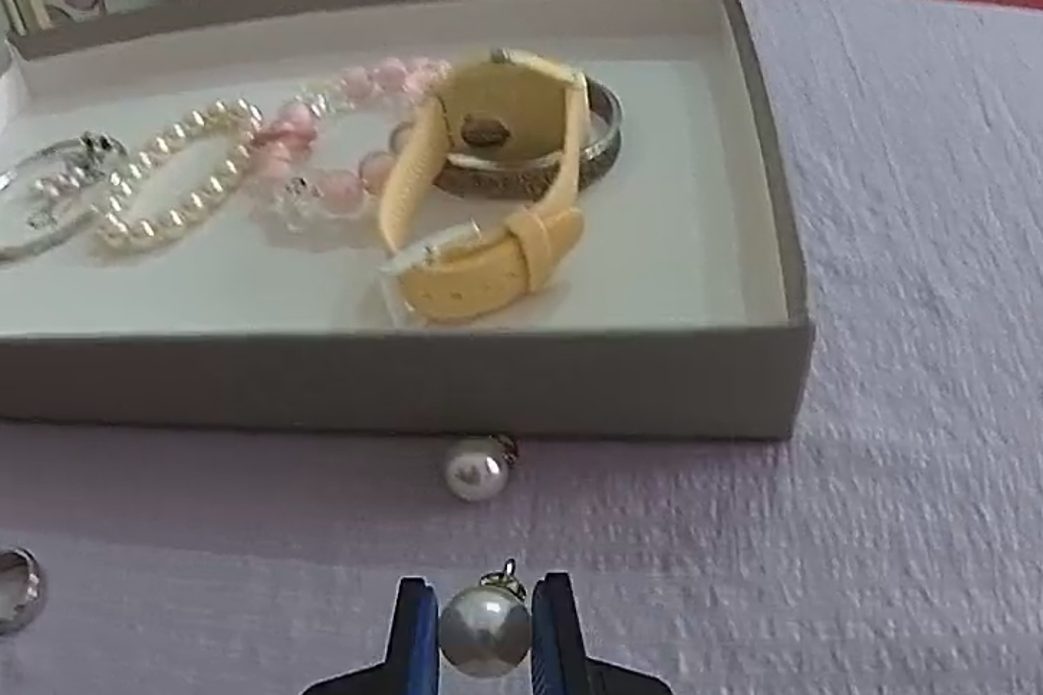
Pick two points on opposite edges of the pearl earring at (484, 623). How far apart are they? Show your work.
Real size: about 1.4 cm
Edge pixels: (466, 588), (509, 672)
Size in the image = sqrt((509 - 466)^2 + (672 - 588)^2) = 94 px
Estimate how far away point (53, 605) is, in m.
0.183
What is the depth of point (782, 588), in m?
0.165
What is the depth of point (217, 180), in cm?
27.9
